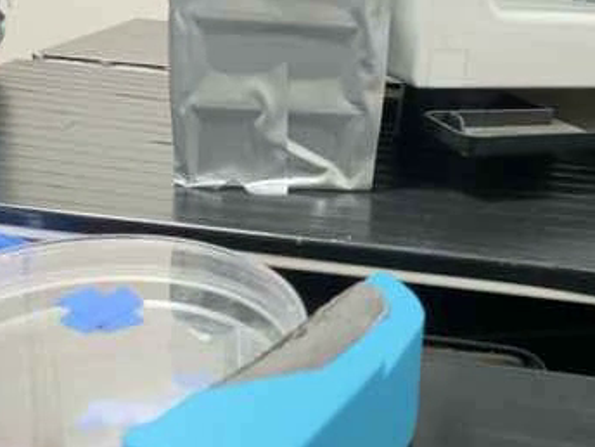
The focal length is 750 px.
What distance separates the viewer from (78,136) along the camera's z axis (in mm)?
391

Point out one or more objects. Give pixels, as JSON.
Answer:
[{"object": "petri dish", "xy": [45, 338]}]

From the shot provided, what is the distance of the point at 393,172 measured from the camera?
353mm

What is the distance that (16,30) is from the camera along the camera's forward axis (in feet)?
3.03

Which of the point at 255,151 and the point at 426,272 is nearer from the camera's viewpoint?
the point at 426,272

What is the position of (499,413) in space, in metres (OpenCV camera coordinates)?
(0.047, 0.044, 0.174)

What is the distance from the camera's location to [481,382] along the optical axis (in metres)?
0.18

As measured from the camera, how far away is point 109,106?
0.45m

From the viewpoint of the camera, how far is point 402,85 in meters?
0.35

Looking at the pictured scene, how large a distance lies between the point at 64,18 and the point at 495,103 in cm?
68.2

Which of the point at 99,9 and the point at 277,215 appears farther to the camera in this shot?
the point at 99,9

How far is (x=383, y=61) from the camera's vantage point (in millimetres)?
305

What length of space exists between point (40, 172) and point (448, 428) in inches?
9.29

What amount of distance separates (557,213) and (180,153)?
0.527 feet

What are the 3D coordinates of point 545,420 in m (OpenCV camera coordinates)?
(0.057, 0.046, 0.173)

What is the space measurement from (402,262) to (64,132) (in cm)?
20.7

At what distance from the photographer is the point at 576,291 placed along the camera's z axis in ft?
0.86

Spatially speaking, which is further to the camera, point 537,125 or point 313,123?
point 537,125
